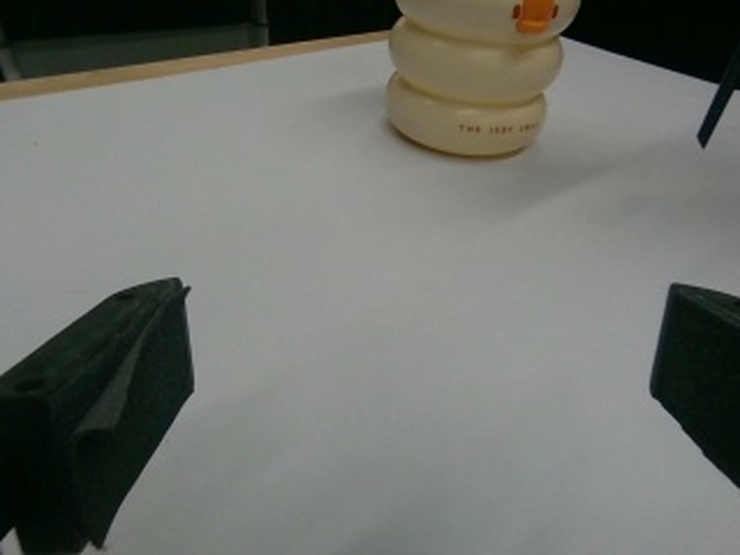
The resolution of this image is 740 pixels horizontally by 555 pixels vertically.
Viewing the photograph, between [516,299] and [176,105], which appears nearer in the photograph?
[516,299]

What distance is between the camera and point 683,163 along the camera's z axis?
328mm

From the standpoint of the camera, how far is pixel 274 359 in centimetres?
17.0

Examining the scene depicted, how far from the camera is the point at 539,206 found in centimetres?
26.7

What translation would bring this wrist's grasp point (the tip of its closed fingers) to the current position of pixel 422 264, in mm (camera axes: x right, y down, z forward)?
(13, -13, 105)

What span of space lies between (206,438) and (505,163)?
0.235 metres

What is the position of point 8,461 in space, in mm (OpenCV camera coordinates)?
(-42, 21, 58)

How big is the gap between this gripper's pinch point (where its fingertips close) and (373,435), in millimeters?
55

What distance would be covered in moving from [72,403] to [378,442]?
4.04 inches

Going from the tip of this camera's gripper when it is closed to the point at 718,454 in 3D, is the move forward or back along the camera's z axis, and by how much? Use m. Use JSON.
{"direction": "back", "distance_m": 0.036}

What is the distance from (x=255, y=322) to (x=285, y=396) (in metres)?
0.036

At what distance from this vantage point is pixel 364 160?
0.956 feet

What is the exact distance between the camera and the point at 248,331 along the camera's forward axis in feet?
0.589

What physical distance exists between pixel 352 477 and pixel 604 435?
8.1cm

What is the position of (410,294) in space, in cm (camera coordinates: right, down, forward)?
(1.6, 0.7, 20.3)

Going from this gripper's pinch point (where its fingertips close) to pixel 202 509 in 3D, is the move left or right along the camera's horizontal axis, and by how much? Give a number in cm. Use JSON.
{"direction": "left", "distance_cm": 5.3}

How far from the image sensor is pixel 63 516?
0.060 meters

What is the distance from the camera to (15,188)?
0.240 meters

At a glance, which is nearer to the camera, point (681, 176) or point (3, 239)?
point (3, 239)

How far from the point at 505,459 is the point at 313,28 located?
1841mm

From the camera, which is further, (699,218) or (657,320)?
(699,218)

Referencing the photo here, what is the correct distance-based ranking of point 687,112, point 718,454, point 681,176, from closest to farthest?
point 718,454, point 681,176, point 687,112

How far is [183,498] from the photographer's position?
13.1cm

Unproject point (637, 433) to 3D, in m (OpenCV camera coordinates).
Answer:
(0.086, 0.050, 0.160)

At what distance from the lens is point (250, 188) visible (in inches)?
10.16

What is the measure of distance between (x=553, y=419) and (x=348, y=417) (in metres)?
0.066

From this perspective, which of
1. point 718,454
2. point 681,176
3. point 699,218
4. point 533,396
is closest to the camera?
point 718,454
